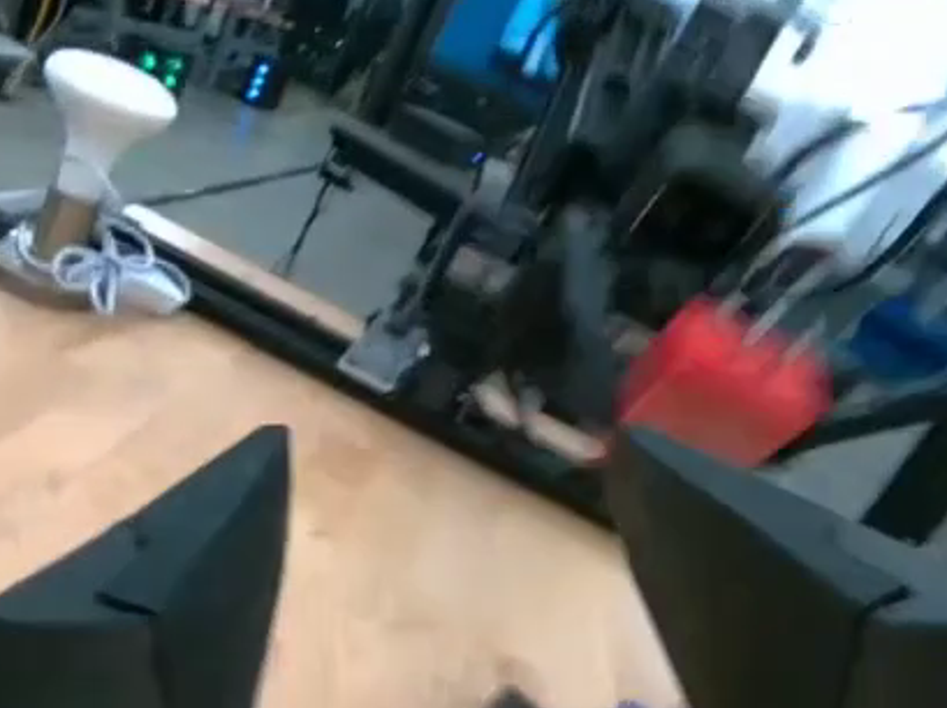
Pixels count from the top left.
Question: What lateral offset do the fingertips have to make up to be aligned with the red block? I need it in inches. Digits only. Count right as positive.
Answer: +3.9

